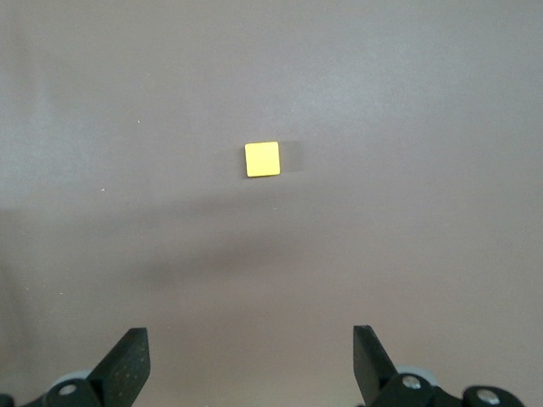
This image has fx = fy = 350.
Q: How far is pixel <417, 288> beyond pixel <108, 376> as seen from the camera? Use mm. Roughly is fine.
A: 490 mm
Q: What is the true 3D distance from pixel <538, 177> to pixel <417, 288>? Use mm. Roughly is fine.
A: 267 mm
Q: Find the real distance, not the image one, between pixel <404, 216> and pixel <9, 259>. Use mm. Roughly is fine.
A: 715 mm
Q: Please tell me the depth of pixel <404, 216> as seen from the camera. Use mm. Roughly is fine.
A: 583 mm
Q: What's the distance from my viewpoint to pixel <9, 259>? Use mm. Roughly is fine.
A: 638 mm
Q: Give me the range from the camera to pixel <538, 177>. Use mm. Roughly is fine.
A: 559 mm
Q: From where this photo was taken, how far away is pixel <330, 3>? Use mm. Roughly is fine.
A: 533 mm
Q: From this vantage point, how far off is pixel <184, 259>? Use mm. Roughly is fine.
A: 619 mm
